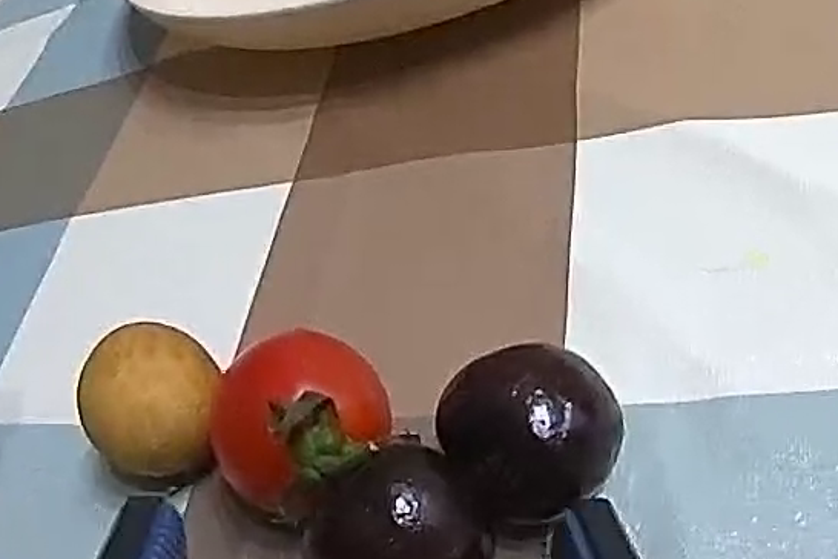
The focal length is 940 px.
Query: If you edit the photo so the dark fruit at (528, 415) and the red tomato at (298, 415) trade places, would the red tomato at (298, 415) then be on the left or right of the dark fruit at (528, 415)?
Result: right
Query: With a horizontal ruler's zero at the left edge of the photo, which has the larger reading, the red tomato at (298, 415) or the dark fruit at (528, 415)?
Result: the dark fruit
